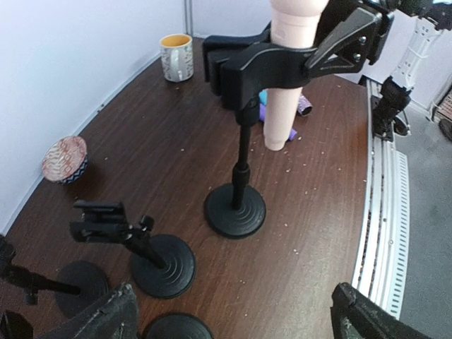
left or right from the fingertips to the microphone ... right
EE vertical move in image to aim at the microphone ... up
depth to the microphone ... 197 mm
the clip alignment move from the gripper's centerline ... 1 mm right / 92 mm up
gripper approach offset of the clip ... 90 mm
